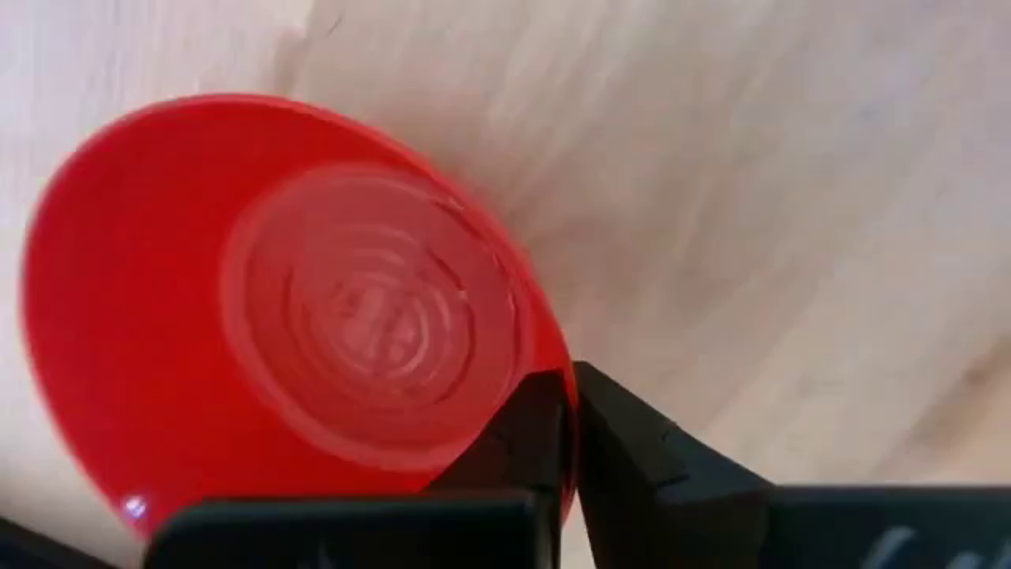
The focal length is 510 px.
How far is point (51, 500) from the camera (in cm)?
19.1
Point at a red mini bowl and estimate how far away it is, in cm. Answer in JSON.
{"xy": [293, 326], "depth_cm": 13.6}
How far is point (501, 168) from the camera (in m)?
0.126
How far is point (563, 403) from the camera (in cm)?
8.6
